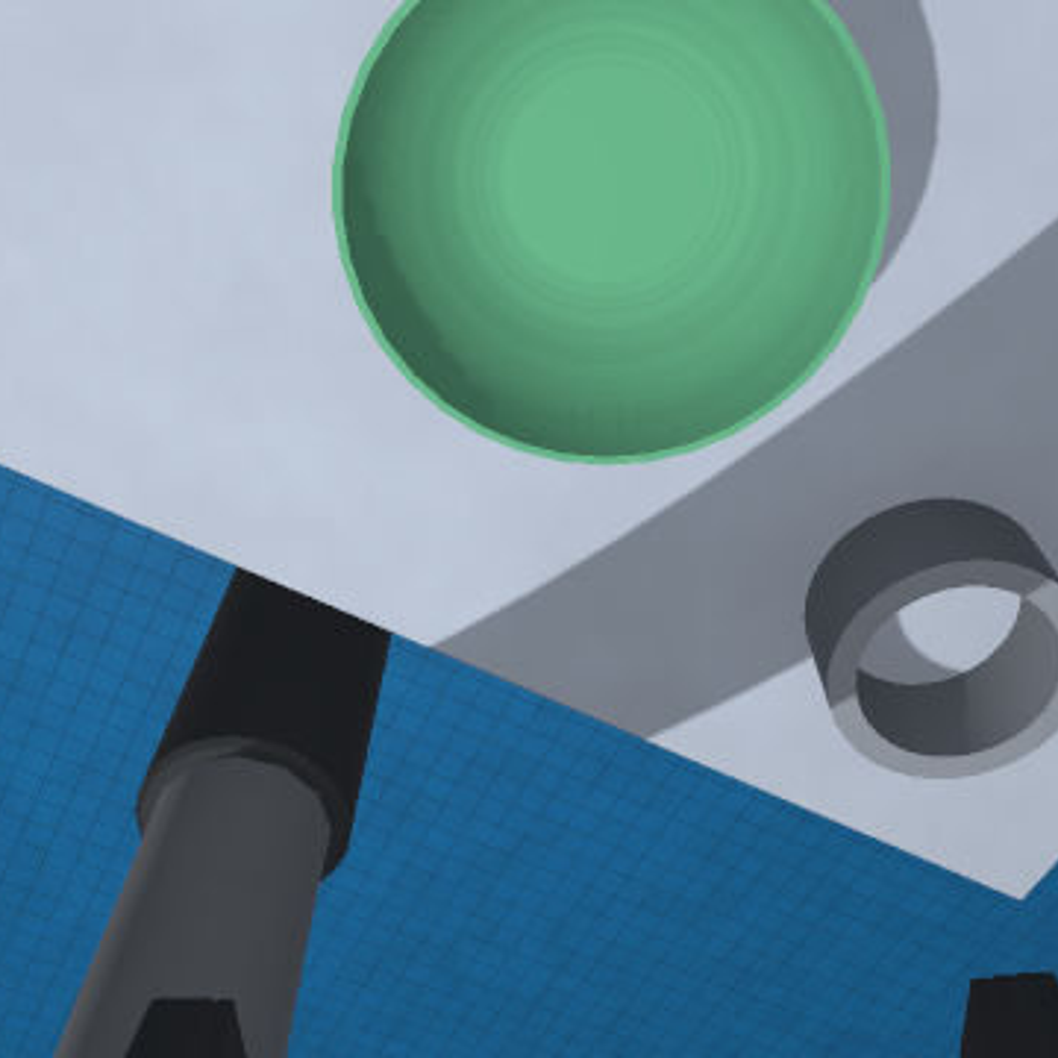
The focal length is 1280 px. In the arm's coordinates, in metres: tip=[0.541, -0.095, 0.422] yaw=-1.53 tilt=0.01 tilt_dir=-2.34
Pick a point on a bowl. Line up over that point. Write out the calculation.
Bowl: pixel (609, 213)
Going straight down, the gripper lands at: (567, 198)
Offset right in the image ≈ 0.015 m
Offset up in the image ≈ -0.006 m
Image right, in the arm's axes = (cos(yaw), sin(yaw)) = (cos(-1.53), sin(-1.53)) = (0.041, -0.999)
Image up, in the arm's axes = (-sin(yaw), cos(yaw)) = (0.999, 0.041)
Move = offset right * image right + offset up * image up = 0.015 * (0.041, -0.999) + (-0.006) * (0.999, 0.041) = (-0.005, -0.015) m
Target = tip + move = (0.541, -0.095) + (-0.005, -0.015) = (0.536, -0.110) m
Distance to move = sqrt((-0.005)^2 + (-0.015)^2) = 0.016 m
Lined up to begin with (within 0.02 m)? 0.016 < 0.02, so yes
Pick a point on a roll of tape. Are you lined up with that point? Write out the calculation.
Roll of tape: pixel (971, 700)
Going straight down, the gripper lands at: (567, 198)
Offset right in the image ≈ 0.155 m
Offset up in the image ≈ -0.203 m
Image right, in the arm's axes = (cos(yaw), sin(yaw)) = (cos(-1.53), sin(-1.53)) = (0.041, -0.999)
Image up, in the arm's axes = (-sin(yaw), cos(yaw)) = (0.999, 0.041)
Move = offset right * image right + offset up * image up = 0.155 * (0.041, -0.999) + (-0.203) * (0.999, 0.041) = (-0.196, -0.163) m
Target = tip + move = (0.541, -0.095) + (-0.196, -0.163) = (0.345, -0.258) m
Distance to move = sqrt((-0.196)^2 + (-0.163)^2) = 0.255 m
Lined up (within 0.02 m)? 0.255 >= 0.02, so no
